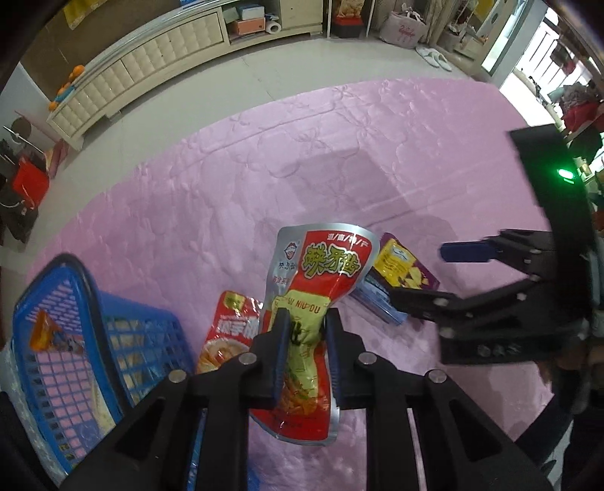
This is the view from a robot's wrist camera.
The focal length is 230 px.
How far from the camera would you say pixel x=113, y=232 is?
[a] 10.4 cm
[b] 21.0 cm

[b]

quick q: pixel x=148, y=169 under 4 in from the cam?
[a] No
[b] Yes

[a]

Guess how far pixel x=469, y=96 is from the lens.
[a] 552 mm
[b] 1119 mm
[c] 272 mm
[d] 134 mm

[c]

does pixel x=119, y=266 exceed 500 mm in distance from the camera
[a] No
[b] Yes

[a]

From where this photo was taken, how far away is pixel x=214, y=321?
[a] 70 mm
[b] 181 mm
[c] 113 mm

[b]

